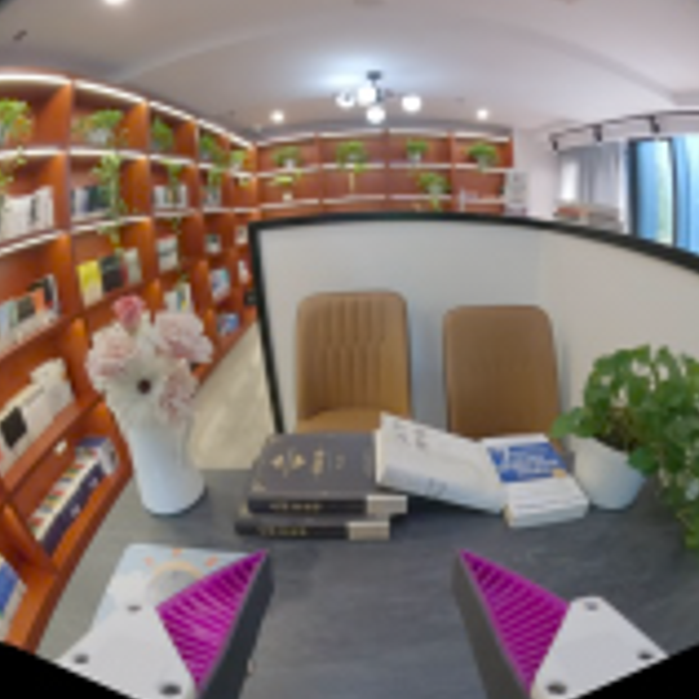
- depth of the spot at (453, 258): 1442 millimeters
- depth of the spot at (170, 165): 2340 millimeters
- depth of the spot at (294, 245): 1460 millimeters
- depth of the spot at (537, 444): 652 millimeters
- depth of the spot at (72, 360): 1582 millimeters
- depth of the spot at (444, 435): 641 millimeters
